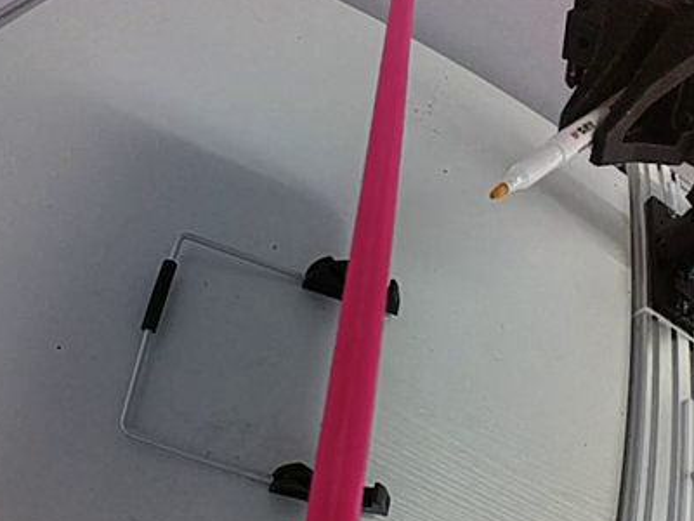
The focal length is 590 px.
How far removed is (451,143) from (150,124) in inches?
12.41

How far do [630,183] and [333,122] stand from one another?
43.4 centimetres

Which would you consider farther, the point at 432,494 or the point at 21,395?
the point at 432,494

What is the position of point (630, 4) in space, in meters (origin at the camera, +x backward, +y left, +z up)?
(-0.220, -0.122, 0.112)

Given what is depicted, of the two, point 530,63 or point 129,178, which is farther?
point 530,63

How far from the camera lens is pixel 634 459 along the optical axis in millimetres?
457

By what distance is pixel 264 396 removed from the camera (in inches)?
14.77

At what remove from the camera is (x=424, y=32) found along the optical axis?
0.76 metres

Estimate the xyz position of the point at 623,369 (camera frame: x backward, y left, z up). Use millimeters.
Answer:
(-521, -268, -100)

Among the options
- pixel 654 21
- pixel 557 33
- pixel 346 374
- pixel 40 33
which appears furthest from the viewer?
pixel 557 33

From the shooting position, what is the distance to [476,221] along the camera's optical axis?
561 millimetres

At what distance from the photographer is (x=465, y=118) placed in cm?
66.7

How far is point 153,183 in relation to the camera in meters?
0.45

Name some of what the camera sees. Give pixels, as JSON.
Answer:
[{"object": "wire stand", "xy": [200, 358]}]

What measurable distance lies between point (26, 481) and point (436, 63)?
649 millimetres

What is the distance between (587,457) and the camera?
44.2 cm

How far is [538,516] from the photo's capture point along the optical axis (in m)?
0.39

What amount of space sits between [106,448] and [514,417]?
0.30m
